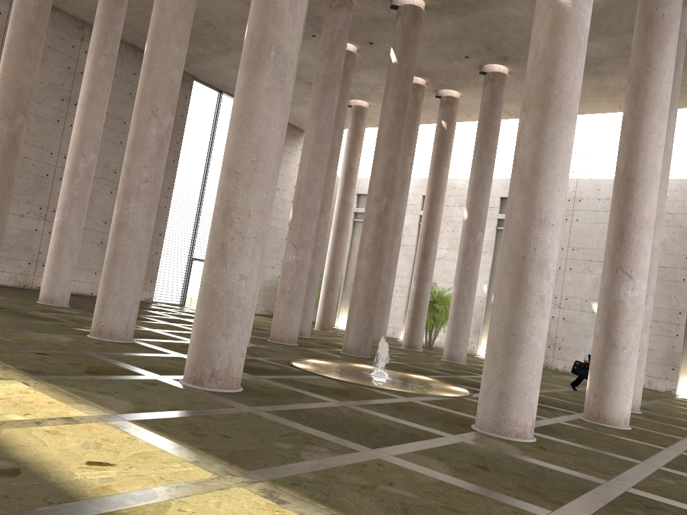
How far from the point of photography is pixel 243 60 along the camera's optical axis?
8.44m

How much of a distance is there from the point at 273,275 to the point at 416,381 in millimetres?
20185

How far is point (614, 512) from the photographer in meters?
5.30

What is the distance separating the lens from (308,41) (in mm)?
21495

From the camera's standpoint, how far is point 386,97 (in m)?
17.3

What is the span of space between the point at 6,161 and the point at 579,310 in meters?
21.1

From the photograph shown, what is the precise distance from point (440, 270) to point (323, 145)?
43.6ft

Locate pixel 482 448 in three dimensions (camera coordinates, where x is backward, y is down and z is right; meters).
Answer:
(-7.12, 2.28, 1.67)

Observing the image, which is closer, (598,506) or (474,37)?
(598,506)

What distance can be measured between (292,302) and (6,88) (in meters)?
8.78

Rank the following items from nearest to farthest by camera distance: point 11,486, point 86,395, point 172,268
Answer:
point 11,486, point 86,395, point 172,268

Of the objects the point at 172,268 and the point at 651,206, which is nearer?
the point at 651,206

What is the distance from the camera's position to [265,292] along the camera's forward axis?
3198 centimetres

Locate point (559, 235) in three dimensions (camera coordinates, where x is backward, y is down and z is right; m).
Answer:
(-8.34, -0.32, 3.03)

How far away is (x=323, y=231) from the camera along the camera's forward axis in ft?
68.3

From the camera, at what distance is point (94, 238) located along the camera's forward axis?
24124mm

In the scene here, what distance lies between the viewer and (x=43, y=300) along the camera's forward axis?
16949 mm

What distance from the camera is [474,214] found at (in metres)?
20.6

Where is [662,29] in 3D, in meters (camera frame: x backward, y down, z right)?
(-11.32, -4.35, 6.07)

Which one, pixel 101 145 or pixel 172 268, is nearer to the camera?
pixel 101 145

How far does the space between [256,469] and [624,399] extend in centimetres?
837

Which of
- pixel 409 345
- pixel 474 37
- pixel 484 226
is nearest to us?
pixel 474 37

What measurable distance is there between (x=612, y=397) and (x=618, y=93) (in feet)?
48.1
